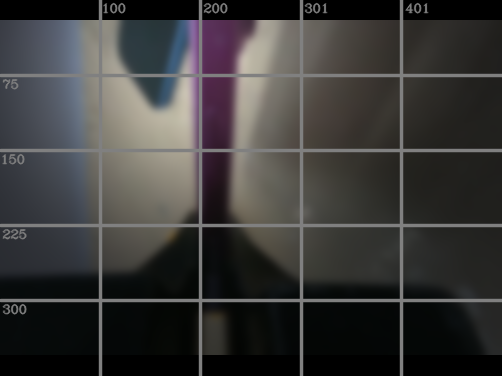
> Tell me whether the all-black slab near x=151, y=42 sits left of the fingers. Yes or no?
Yes.
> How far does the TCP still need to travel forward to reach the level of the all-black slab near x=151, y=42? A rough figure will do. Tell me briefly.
Approximately 13 cm.
